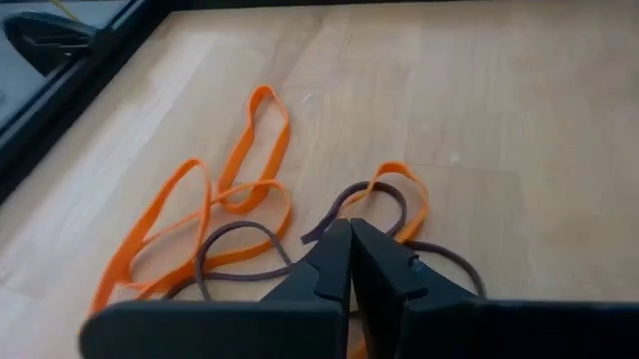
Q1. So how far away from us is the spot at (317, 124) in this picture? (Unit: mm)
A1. About 164 mm

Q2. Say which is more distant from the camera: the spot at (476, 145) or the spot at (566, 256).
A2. The spot at (476, 145)

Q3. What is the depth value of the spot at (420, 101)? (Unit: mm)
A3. About 159 mm

